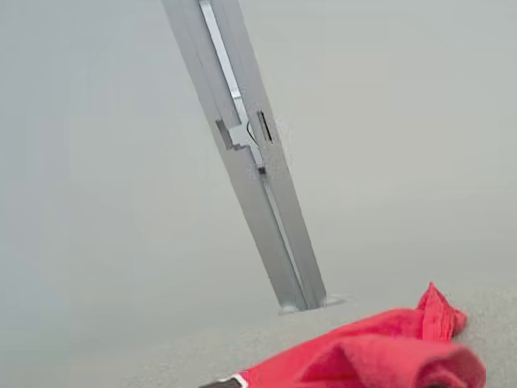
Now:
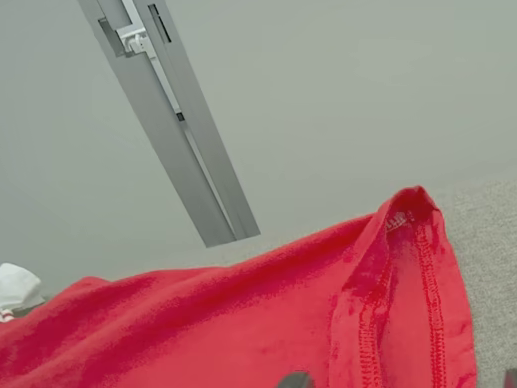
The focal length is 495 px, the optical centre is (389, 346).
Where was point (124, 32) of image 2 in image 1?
[234, 130]
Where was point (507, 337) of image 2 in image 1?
out of view
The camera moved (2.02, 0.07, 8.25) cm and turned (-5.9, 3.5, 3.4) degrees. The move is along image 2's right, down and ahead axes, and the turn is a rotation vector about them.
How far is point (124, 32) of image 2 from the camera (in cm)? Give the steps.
In image 1: (234, 130)
Lens distortion: too large to triangulate
Depth by eye ≈ 48.8 cm
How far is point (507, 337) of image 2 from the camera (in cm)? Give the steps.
In image 1: out of view, so can't triangulate
Depth by eye ≈ 18.8 cm
